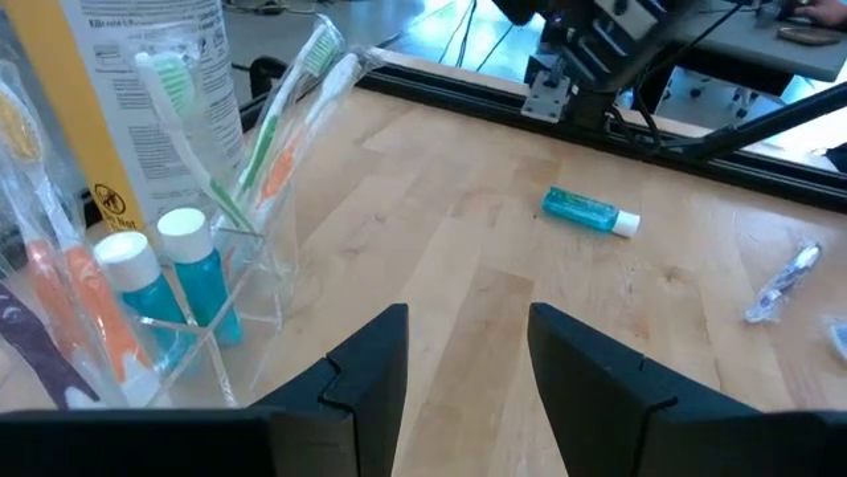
Relative to the camera, the small toothpaste tube at [569, 206] sits at a depth of 413 millimeters.
The left-right offset of the small toothpaste tube at [569, 206] with respect to the end effector is 126 millimeters to the right.
